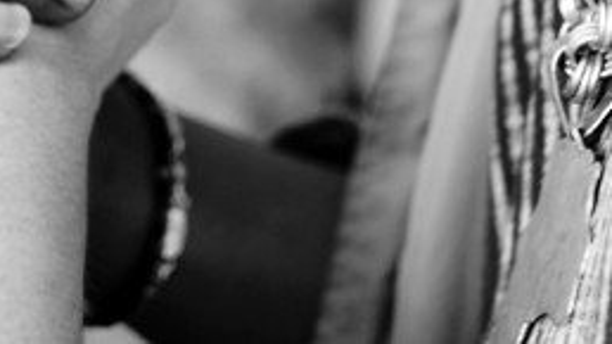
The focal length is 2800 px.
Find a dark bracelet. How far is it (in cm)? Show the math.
Location: (167, 214)
Endpoints: (126, 319), (169, 110)
Span in the image = √((169 - 126)² + (319 - 110)²) = 213 px
Actual span ≈ 6.1 cm
Distance = focal length · actual span / span in the image = 2800 · 6.1 / 213 = 80.2 cm
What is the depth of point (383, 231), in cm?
79.2
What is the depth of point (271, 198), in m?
0.83
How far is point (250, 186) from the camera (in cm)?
83.1
